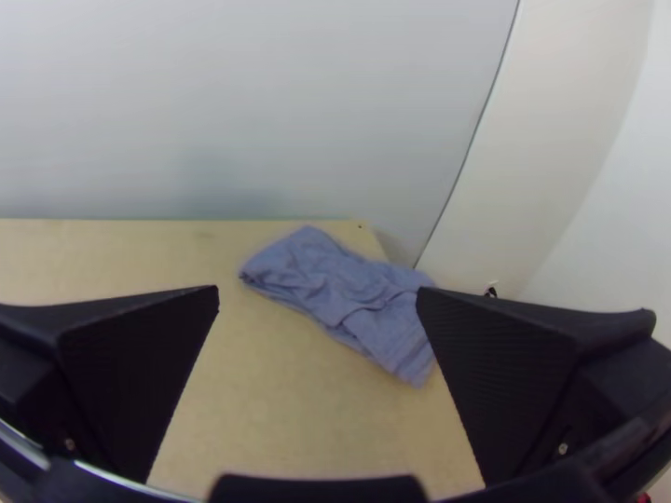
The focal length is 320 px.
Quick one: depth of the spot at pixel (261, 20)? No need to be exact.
Its depth is about 38 centimeters.
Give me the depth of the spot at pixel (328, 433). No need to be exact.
It's roughly 32 centimeters from the lens.
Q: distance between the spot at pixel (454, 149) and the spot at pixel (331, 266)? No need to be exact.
Roughly 45 centimeters in a straight line.
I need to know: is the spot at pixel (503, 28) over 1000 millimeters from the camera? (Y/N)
N
